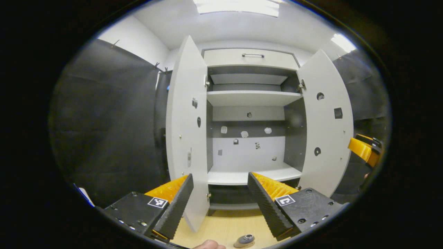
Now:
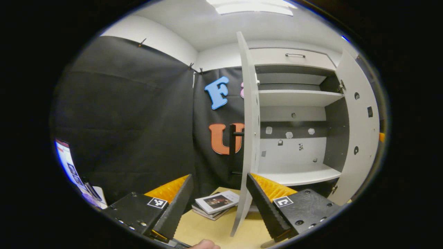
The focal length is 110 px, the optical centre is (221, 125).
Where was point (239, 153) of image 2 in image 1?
hidden
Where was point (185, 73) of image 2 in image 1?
[149, 72]
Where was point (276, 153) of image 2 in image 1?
[232, 152]
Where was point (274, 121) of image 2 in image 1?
[229, 121]
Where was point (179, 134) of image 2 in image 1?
[141, 134]
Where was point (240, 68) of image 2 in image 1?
hidden
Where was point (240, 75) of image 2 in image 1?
hidden
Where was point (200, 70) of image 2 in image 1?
[165, 69]
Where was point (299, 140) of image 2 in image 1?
[256, 139]
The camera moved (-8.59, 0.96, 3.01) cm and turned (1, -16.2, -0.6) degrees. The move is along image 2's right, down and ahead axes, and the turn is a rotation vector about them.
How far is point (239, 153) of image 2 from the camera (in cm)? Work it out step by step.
Match in image 1: hidden, so can't triangulate
Estimated depth: about 87.7 cm
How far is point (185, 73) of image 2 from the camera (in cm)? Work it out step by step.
Match in image 1: (149, 72)
Lens distortion: too large to triangulate
Estimated depth: about 95.7 cm
